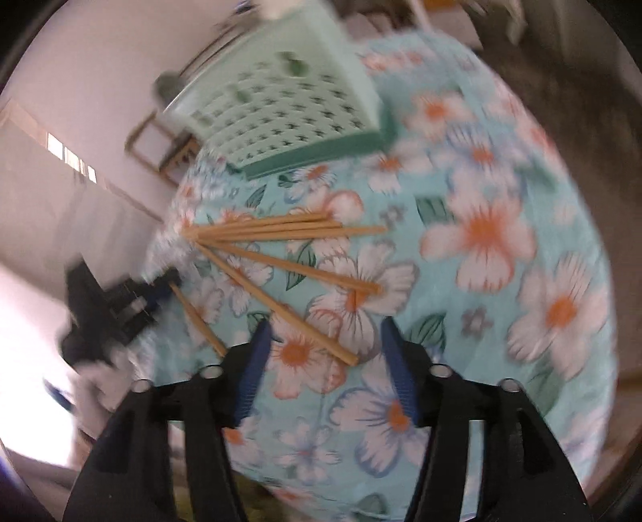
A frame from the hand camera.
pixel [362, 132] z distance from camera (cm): 21.1
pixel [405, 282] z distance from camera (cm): 15.5
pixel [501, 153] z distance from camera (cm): 14.5
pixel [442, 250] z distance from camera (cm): 15.1
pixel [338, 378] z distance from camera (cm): 14.9
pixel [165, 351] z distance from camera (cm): 24.7
